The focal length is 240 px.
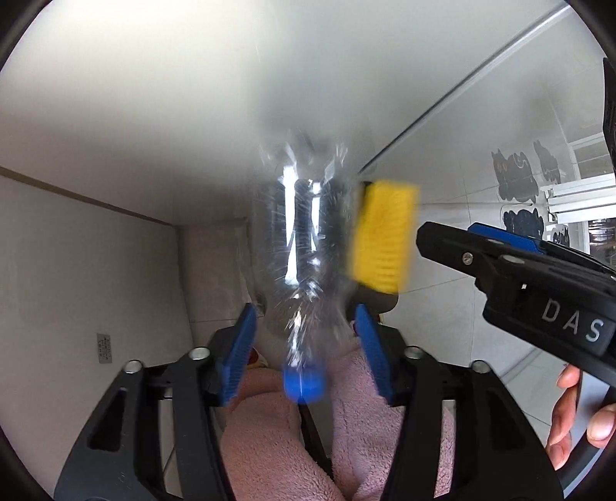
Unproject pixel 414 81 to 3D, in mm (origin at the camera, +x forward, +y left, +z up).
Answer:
(112, -68, 106)

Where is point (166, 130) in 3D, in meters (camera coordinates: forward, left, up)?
(0.137, 0.104, 0.086)

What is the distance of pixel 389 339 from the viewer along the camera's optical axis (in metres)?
0.084

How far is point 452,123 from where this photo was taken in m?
0.163

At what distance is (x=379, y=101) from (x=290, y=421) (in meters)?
0.461

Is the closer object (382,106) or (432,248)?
(432,248)

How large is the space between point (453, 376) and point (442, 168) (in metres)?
0.330

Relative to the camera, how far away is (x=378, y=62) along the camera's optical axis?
9.7 centimetres

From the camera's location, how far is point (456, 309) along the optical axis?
2.447 ft

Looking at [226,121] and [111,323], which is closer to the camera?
[226,121]

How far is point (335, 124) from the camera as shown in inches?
6.87

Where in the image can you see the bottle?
[304, 247]

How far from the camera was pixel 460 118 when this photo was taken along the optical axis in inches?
6.02

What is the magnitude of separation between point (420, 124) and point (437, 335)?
79.9cm

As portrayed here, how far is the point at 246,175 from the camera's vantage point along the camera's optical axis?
0.280m

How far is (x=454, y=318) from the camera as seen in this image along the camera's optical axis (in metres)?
0.745

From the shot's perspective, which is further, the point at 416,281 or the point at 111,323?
the point at 416,281

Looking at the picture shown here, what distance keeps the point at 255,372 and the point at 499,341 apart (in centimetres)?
111.9
